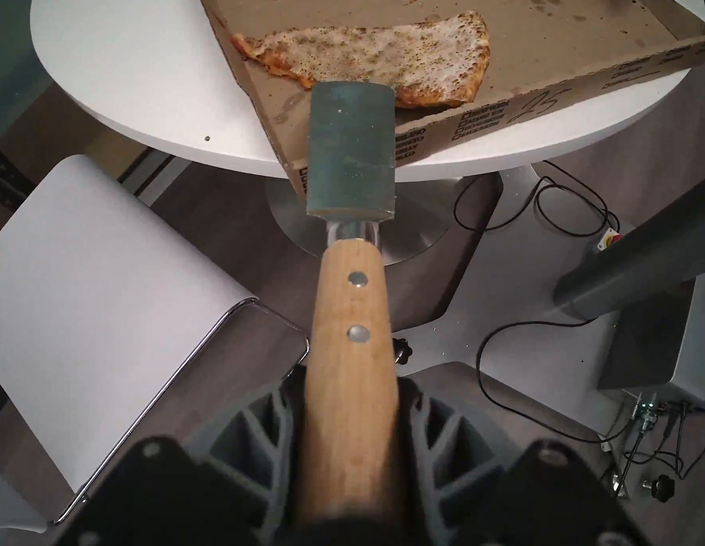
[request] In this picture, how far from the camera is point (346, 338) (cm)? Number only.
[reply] 11.8
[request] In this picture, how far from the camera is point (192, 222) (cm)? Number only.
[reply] 106.5
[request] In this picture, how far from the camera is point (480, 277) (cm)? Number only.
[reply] 92.1
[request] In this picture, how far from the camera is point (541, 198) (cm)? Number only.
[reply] 98.6
